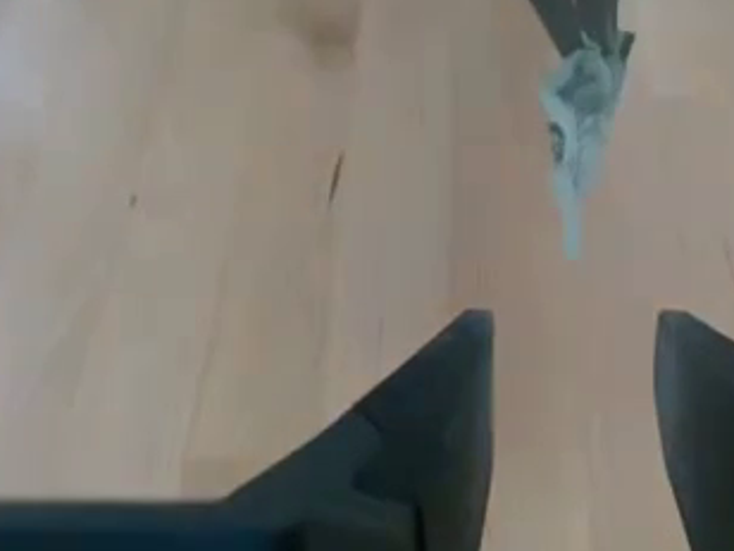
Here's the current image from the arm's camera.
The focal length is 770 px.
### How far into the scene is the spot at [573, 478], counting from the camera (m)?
About 0.265 m.

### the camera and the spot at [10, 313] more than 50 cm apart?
No

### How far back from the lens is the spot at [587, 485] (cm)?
It's about 26.2 cm away.

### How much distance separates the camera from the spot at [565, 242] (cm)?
30.9 cm from the camera.

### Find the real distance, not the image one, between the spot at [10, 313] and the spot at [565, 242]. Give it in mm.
Just about 225 mm.

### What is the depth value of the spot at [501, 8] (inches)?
The depth is 15.3 in.

